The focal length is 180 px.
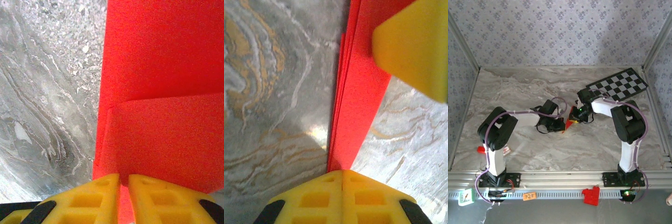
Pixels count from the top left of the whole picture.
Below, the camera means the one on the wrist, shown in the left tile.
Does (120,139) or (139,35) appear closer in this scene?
(139,35)

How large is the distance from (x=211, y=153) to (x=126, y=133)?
34 millimetres

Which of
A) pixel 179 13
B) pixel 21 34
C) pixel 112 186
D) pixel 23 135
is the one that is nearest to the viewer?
pixel 179 13

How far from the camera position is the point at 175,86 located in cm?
6.1

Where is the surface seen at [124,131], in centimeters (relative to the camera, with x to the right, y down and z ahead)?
(0.6, 0.8, 7.9)

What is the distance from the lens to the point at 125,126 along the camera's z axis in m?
0.08

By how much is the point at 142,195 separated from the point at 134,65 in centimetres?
4.8

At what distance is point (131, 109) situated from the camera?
73mm

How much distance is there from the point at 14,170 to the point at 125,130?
0.547ft

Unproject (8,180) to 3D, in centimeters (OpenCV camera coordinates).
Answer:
(-12.2, 8.1, 22.3)

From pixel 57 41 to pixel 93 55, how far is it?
2.2 centimetres

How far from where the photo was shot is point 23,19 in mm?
94

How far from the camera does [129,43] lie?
0.207 ft

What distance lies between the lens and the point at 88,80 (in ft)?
0.27

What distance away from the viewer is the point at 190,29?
5.1cm

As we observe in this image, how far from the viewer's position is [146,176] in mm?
82

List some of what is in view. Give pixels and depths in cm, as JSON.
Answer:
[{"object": "paper", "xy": [186, 94], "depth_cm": 5.9}]

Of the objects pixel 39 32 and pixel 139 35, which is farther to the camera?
pixel 39 32
